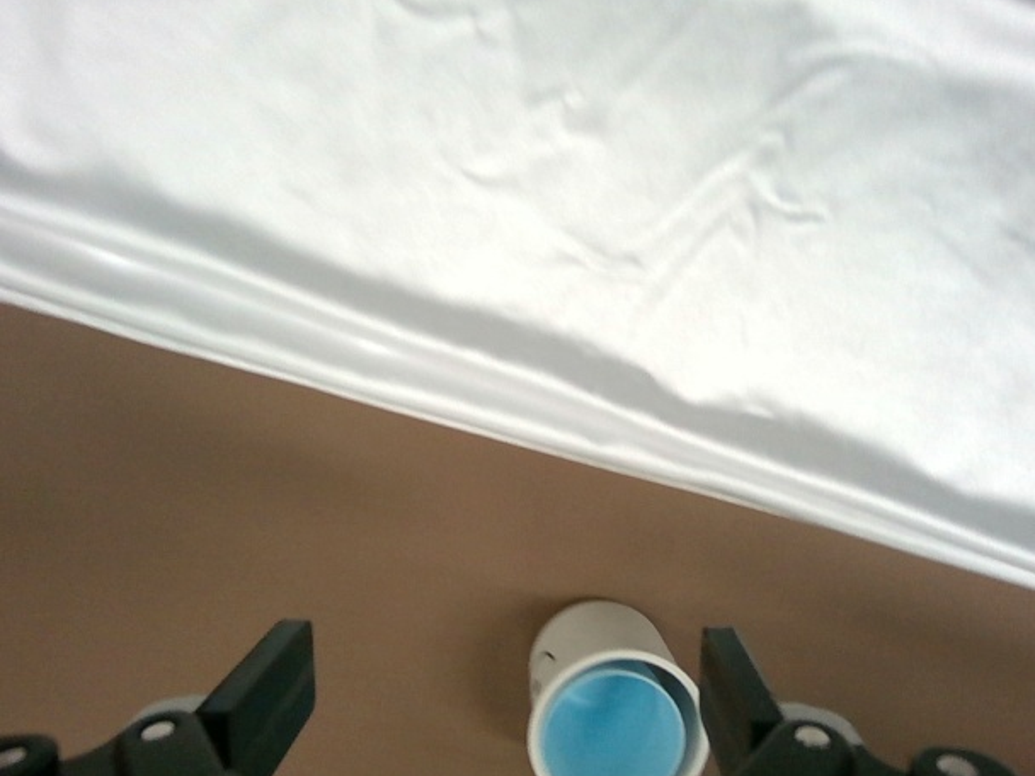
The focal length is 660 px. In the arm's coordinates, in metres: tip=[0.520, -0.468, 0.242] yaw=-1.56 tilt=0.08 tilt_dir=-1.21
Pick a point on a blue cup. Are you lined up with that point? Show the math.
Blue cup: at (615, 737)
Where the gripper would land: (504, 484)
Error right in the image ≈ 0.055 m
Error up in the image ≈ -0.123 m
Image right, in the arm's axes = (cos(yaw), sin(yaw)) = (cos(-1.56), sin(-1.56)) = (0.011, -1.000)
Image up, in the arm's axes = (-sin(yaw), cos(yaw)) = (1.000, 0.011)
Move = error right × image right + error up × image up = 0.055 × (0.011, -1.000) + (-0.123) × (1.000, 0.011) = (-0.122, -0.056) m
Target = tip + move = (0.520, -0.468) + (-0.122, -0.056) = (0.398, -0.524) m
Length of the move = √((-0.122)² + (-0.056)²) = 0.134 m
Lined up (within 0.02 m)? 0.134 ≥ 0.02, so no
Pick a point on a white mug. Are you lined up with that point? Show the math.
White mug: at (588, 635)
Where the gripper would land: (504, 484)
Error right in the image ≈ 0.044 m
Error up in the image ≈ -0.077 m
Image right, in the arm's axes = (cos(yaw), sin(yaw)) = (cos(-1.56), sin(-1.56)) = (0.011, -1.000)
Image up, in the arm's axes = (-sin(yaw), cos(yaw)) = (1.000, 0.011)
Move = error right × image right + error up × image up = 0.044 × (0.011, -1.000) + (-0.077) × (1.000, 0.011) = (-0.077, -0.045) m
Target = tip + move = (0.520, -0.468) + (-0.077, -0.045) = (0.443, -0.513) m
Length of the move = √((-0.077)² + (-0.045)²) = 0.089 m
Lined up (within 0.02 m)? 0.089 ≥ 0.02, so no
